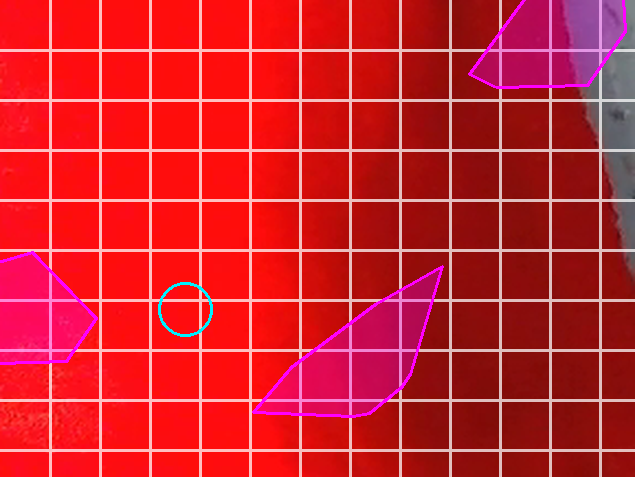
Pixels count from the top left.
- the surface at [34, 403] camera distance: 11.5 cm
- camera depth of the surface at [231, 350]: 10.3 cm
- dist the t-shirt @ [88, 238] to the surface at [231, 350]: 2.1 cm
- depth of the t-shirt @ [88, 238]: 10.7 cm
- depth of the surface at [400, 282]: 9.5 cm
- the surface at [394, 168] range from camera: 9.3 cm
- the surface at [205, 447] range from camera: 10.7 cm
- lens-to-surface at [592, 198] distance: 8.7 cm
